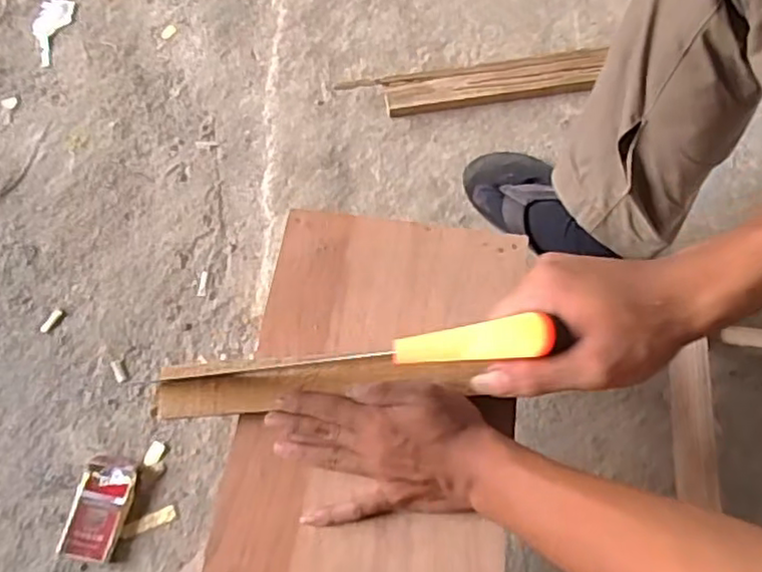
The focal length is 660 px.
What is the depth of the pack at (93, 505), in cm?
70.2
